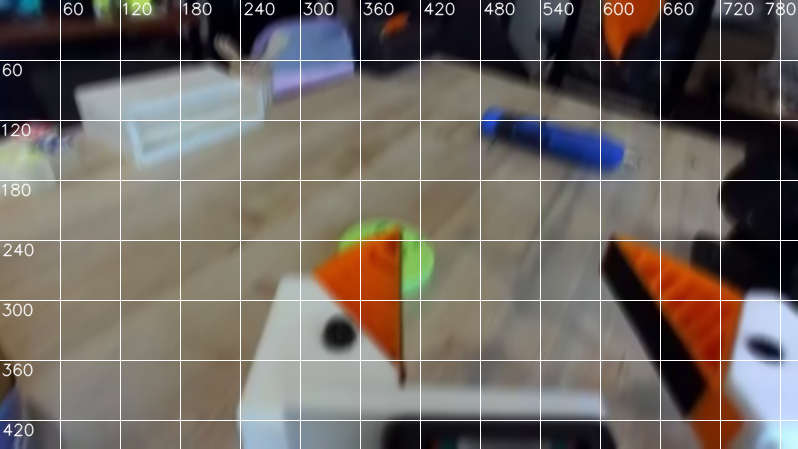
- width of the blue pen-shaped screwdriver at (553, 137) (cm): 4
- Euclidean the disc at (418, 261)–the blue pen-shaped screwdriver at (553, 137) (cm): 36
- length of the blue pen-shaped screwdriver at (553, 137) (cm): 24
